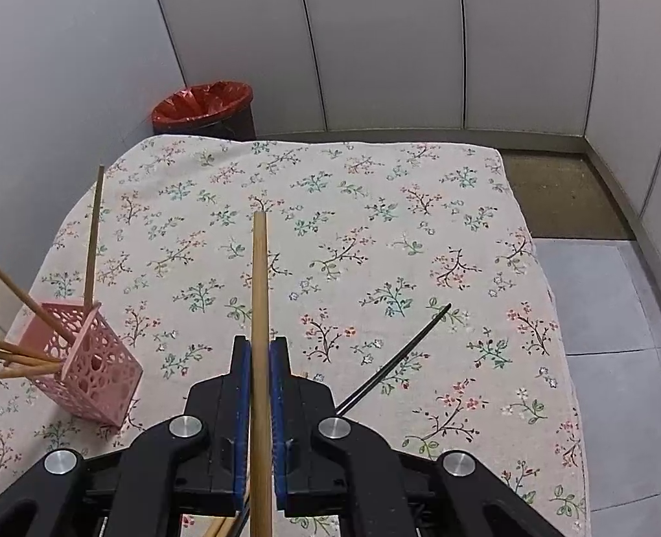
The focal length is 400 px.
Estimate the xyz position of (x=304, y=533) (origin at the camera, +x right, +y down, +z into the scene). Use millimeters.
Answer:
(-10, 191, 242)

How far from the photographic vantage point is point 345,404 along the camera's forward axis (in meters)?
0.31

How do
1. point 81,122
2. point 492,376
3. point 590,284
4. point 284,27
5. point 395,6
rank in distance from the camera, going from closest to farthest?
point 492,376 → point 81,122 → point 590,284 → point 395,6 → point 284,27

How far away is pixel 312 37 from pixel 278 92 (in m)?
0.20

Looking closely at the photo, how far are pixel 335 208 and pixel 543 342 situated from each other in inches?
11.27

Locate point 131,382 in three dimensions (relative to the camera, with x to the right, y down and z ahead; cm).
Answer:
(-18.3, 11.0, 33.1)

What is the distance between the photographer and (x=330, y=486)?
66 mm

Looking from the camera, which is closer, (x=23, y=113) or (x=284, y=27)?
(x=23, y=113)

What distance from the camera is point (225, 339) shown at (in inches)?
14.58

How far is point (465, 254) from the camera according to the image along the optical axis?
16.25 inches

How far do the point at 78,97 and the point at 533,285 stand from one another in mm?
831

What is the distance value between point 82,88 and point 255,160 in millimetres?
439

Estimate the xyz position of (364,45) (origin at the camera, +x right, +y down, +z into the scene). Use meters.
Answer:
(0.107, -0.566, 0.913)

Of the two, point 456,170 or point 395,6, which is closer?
point 456,170

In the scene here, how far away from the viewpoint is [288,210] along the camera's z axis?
1.614ft

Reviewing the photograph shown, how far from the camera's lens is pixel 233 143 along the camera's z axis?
1.997 feet

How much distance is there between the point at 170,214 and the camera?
1.686ft

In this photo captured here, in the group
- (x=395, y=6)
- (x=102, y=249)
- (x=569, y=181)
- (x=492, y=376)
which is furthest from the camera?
(x=569, y=181)

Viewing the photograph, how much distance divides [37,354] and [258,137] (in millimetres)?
1013

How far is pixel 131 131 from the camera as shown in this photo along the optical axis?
2.685ft

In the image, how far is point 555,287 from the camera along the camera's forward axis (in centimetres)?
75.4

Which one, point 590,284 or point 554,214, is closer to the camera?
point 590,284

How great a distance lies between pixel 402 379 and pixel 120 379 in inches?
9.77
